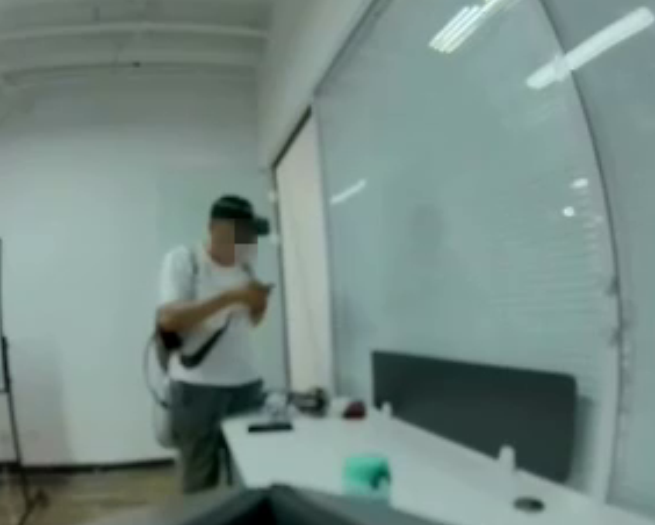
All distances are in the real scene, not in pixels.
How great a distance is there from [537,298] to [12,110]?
3.780m

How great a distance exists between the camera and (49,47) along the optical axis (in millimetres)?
2194

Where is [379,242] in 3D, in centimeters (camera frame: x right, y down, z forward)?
(20.6, -7.9, 139.6)

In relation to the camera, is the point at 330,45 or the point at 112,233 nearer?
the point at 330,45

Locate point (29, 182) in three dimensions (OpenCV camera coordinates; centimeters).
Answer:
(-237.2, -75.2, 222.6)

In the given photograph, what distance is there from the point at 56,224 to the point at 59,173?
1.450 feet

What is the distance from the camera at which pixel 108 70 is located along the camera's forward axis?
2617mm

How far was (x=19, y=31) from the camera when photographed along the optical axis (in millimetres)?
1908

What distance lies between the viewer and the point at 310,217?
2185 mm

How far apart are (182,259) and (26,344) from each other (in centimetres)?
192.6

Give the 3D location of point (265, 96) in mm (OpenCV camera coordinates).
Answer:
(-487, -1435, 2885)

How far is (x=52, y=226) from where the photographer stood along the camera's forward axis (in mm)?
2258

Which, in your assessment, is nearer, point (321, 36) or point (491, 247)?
point (491, 247)

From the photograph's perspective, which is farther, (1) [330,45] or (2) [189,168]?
(2) [189,168]

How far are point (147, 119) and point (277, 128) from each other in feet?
3.853

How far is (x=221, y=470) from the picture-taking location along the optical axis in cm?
128.1

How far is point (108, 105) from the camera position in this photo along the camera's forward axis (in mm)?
2583

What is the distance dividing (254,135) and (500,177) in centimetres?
259.7

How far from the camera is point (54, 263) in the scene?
222.1cm

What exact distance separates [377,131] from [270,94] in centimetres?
171.0

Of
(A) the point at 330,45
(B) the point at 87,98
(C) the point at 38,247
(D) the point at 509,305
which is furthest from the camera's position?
(B) the point at 87,98

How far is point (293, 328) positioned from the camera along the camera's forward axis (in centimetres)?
251.8

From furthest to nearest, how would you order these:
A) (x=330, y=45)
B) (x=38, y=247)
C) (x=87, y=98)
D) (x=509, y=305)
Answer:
1. (x=87, y=98)
2. (x=38, y=247)
3. (x=330, y=45)
4. (x=509, y=305)
